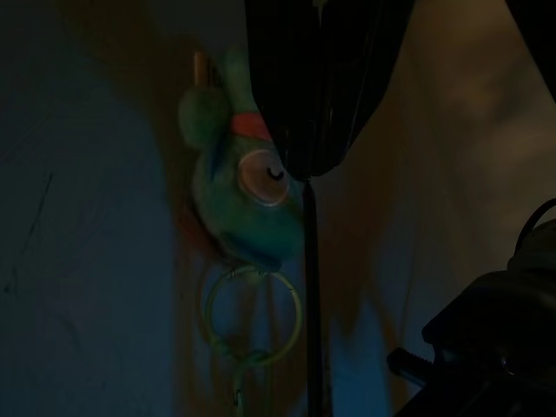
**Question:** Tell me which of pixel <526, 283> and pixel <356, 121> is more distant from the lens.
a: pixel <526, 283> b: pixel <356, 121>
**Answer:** a: pixel <526, 283>

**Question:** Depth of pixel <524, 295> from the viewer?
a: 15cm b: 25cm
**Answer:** a: 15cm

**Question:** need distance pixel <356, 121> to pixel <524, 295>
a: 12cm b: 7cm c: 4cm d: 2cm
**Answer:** a: 12cm

